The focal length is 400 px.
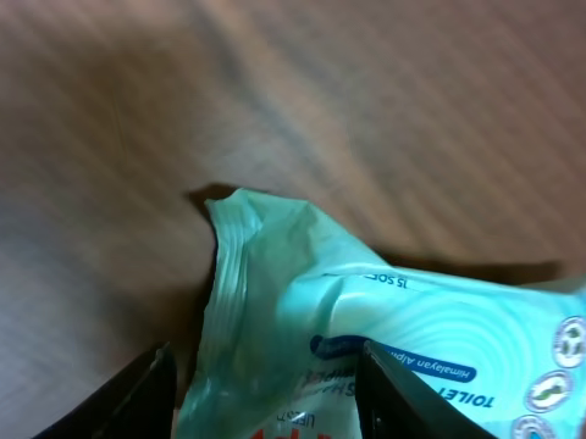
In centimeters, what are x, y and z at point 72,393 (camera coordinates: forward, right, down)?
(10.0, -5.8, 4.6)

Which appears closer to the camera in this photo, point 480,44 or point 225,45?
point 225,45

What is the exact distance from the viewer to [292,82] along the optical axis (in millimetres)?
105

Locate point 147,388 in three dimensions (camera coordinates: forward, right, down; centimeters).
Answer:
(7.4, -2.8, 3.2)

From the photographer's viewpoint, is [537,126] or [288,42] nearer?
[288,42]

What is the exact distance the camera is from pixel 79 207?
0.093 metres

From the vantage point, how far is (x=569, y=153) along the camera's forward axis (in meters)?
0.139

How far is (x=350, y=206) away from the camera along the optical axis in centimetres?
11.6

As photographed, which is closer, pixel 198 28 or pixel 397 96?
pixel 198 28

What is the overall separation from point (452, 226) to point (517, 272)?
0.033m

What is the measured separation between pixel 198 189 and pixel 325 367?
0.055 meters

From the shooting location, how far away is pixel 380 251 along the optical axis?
0.122 m

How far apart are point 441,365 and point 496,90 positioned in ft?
0.274

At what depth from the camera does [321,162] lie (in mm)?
111

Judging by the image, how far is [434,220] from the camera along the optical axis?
0.126m

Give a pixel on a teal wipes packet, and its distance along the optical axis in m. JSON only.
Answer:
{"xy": [365, 329], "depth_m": 0.101}

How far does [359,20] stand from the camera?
10.8cm

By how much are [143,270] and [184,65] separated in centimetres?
5.3
